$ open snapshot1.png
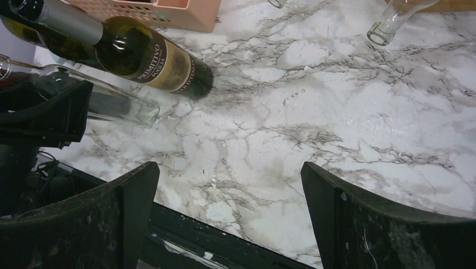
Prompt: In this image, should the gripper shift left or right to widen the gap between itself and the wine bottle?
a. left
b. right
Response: b

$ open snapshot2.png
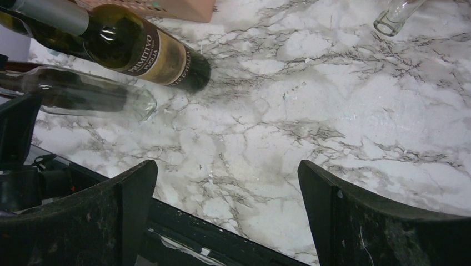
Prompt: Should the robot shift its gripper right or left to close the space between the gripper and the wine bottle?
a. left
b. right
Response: a

